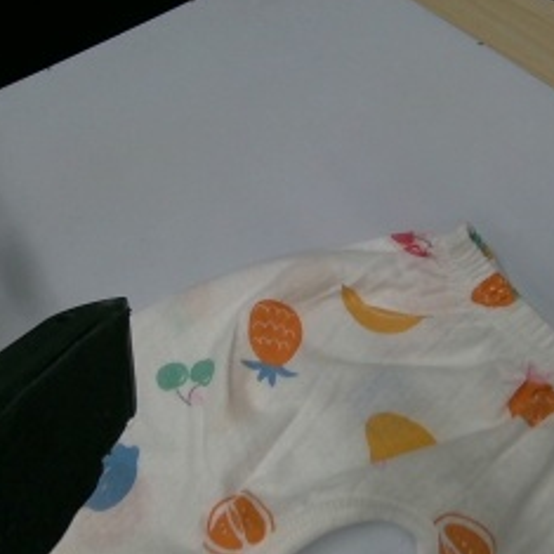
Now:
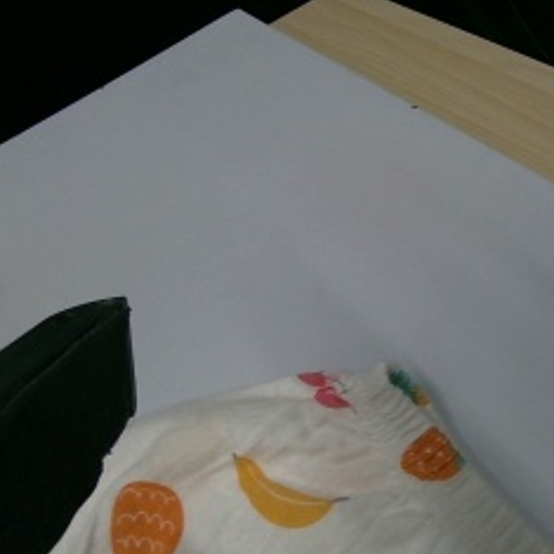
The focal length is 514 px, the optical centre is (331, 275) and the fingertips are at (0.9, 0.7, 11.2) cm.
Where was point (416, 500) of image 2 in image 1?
[482, 319]
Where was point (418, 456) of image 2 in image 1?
[484, 292]
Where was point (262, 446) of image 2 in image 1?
[366, 280]
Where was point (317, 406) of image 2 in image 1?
[407, 255]
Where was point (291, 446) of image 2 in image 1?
[388, 281]
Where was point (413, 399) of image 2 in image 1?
[483, 252]
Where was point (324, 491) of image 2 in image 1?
[413, 312]
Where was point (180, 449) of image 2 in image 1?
[301, 278]
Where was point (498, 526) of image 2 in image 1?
[541, 336]
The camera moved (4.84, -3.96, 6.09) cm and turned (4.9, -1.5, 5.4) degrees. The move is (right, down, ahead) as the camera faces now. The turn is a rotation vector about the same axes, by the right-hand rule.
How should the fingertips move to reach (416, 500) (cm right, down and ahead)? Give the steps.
In image 1: (482, 319)
Lens distortion: small
With the camera's turn undone = (482, 319) rotated by (-4.9, 1.5, -5.4) degrees = (504, 349)
Disparity in y = 349 − 500 = -151 px
Pixels from centre = 349 − 275 = 74 px
Depth = (focal length × move down − pixels from centre × move ahead) ÷ disparity = (514 × (-3.96) − 74 × 6.09) ÷ (-151) = (-2035.44 − 450.66) ÷ (-151) = -2486.1 ÷ (-151) = 16.5 cm
Right of the camera = (x − centre x) × depth ÷ focal length = (416 − 331) × 16.5 ÷ 514 = 2.7 cm
Down from the camera = (y − centre y) × depth ÷ focal length = (500 − 275) × 16.5 ÷ 514 = 7.2 cm
From the fingertips = (right, down, depth) − fingertips = (2.7, 7.2, 16.5) − (0.9, 0.7, 11.2) = (1.8, 6.5, 5.3) cm
Is that point where the fingertips would close? no
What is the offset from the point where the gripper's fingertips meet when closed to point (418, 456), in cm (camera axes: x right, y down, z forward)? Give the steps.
In image 1: (484, 292)
Lens distortion: small
With the camera's turn undone = (484, 292) rotated by (-4.9, 1.5, -5.4) degrees = (503, 321)
Disparity in y = 321 − 456 = -135 px
Pixels from centre = 321 − 275 = 46 px
Depth = (focal length × move down − pixels from centre × move ahead) ÷ disparity = (514 × (-3.96) − 46 × 6.09) ÷ (-135) = (-2035.44 − 280.14) ÷ (-135) = -2315.58 ÷ (-135) = 17.2 cm
Right of the camera = (x − centre x) × depth ÷ focal length = (418 − 331) × 17.2 ÷ 514 = 2.9 cm
Down from the camera = (y − centre y) × depth ÷ focal length = (456 − 275) × 17.2 ÷ 514 = 6.1 cm
From the fingertips = (right, down, depth) − fingertips = (2.9, 6.1, 17.2) − (0.9, 0.7, 11.2) = (2.0, 5.4, 6.0) cm
Is that point where the fingertips would close? no
